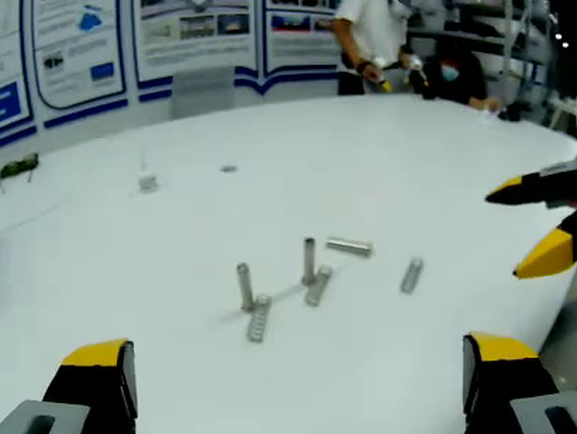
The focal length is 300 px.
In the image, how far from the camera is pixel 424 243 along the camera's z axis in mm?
386

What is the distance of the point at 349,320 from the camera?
28.5 cm

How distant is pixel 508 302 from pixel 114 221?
23.20 inches

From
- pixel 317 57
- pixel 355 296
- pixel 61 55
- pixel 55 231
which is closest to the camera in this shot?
pixel 355 296

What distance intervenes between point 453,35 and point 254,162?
2.346 metres

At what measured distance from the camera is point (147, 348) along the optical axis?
0.252 m

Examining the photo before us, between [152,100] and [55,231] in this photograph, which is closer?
[55,231]

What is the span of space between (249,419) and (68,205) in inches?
21.75

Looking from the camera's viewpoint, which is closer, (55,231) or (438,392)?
(438,392)

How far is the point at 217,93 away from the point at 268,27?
903 mm

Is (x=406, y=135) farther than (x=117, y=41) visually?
No

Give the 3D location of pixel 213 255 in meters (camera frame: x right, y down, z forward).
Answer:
(-0.098, 0.051, 0.377)

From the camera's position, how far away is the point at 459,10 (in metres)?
2.700

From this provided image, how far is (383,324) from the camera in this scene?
0.276 meters

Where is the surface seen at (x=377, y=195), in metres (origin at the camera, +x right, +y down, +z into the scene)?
(0.156, -0.037, 0.505)

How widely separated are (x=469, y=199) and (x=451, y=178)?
9.1 centimetres

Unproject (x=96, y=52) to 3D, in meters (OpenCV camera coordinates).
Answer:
(-1.351, -1.118, 1.528)

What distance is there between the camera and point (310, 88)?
2.559 meters

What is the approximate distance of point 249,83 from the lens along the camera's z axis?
7.447 feet

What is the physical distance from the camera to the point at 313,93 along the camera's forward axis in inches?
102.70

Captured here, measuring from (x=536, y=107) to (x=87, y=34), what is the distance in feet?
14.686

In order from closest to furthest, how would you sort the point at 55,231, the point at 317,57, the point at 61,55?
the point at 55,231
the point at 61,55
the point at 317,57

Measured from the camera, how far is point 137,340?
259 millimetres
